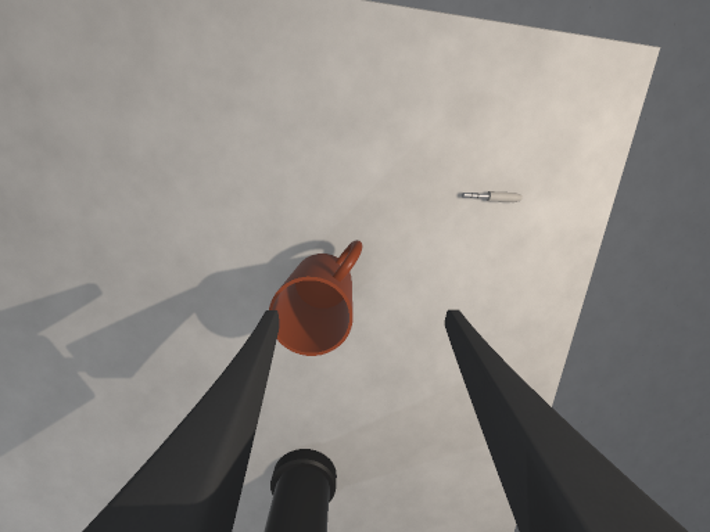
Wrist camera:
Would the mug remain out ahead of the end effector after it moves 80 millimeters forward? Yes or no? -> Yes
fingertips to the plug, forward component along the approach axis only? -> 206 millimeters
I wonder which is closer to the gripper fingertips, point (x=24, y=75) or point (x=323, y=403). -> Point (x=323, y=403)
My fingers vs the plug: how far apart, left to right? -> Right 159 millimeters
For alignment with the mug, what lateral step should the arm take? -> Left 45 millimeters
How distant is point (x=135, y=301) from the gripper fingertips? -> 347 millimeters
